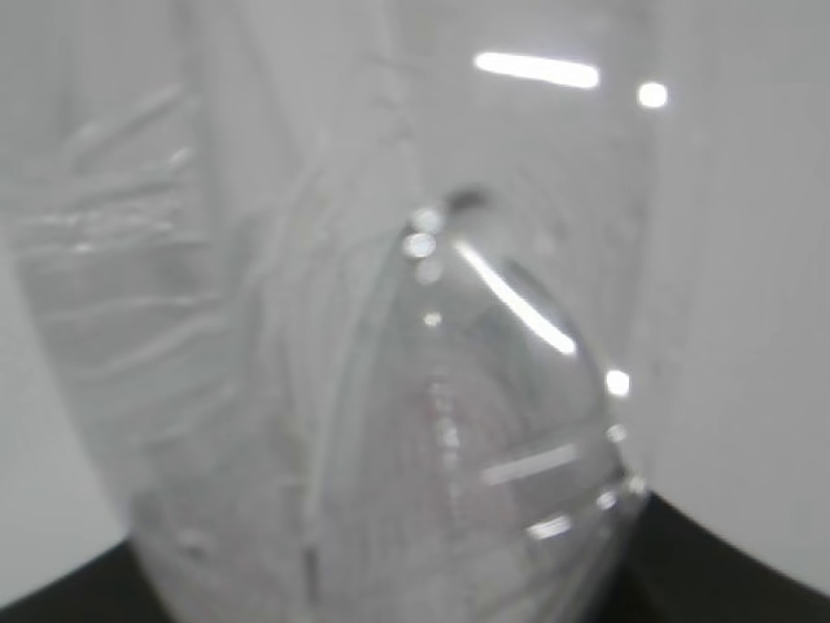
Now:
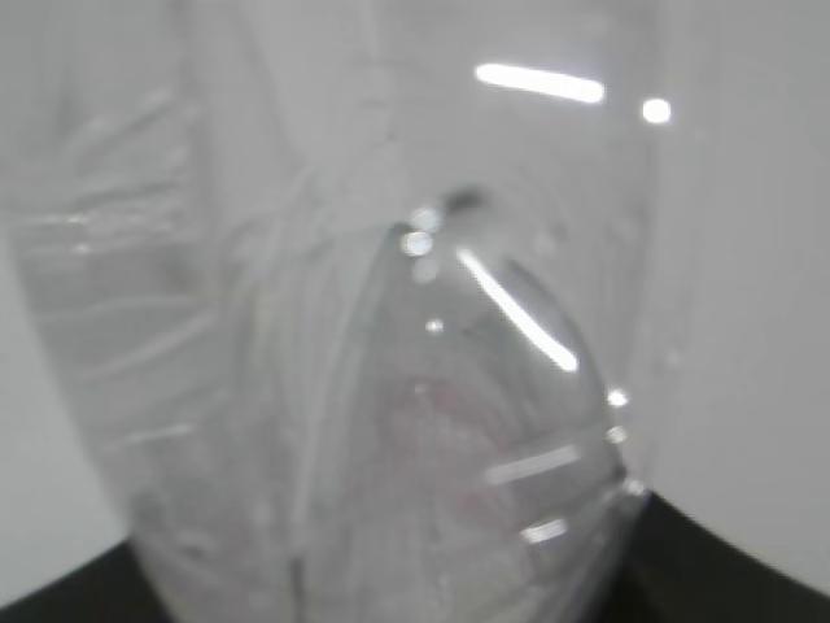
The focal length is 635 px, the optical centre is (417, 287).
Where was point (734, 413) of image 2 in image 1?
[766, 410]
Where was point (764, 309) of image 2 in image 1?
[795, 304]
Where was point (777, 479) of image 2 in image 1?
[812, 477]
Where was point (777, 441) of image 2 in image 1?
[811, 439]
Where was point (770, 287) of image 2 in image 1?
[801, 281]
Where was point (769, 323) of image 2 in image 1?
[800, 318]
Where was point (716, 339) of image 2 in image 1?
[746, 335]
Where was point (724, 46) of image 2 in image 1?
[746, 38]
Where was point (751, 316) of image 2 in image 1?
[781, 311]
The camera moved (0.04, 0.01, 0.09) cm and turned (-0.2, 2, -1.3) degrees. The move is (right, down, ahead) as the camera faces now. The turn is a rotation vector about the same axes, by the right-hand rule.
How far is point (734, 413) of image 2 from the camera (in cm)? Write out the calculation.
In image 1: (766, 410)
Lens distortion: small
With the camera's turn undone = (766, 410) rotated by (0.2, -2, 1.3) degrees = (735, 413)
Shift in x = 735 - 734 = 1 px, too small to triangulate
Estimated depth ~ 32.6 cm
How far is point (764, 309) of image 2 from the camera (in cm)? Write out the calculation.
In image 1: (795, 304)
Lens distortion: small
With the camera's turn undone = (795, 304) rotated by (0.2, -2, 1.3) degrees = (765, 310)
Shift in x = 765 - 764 = 1 px, too small to triangulate
Estimated depth ~ 33.4 cm
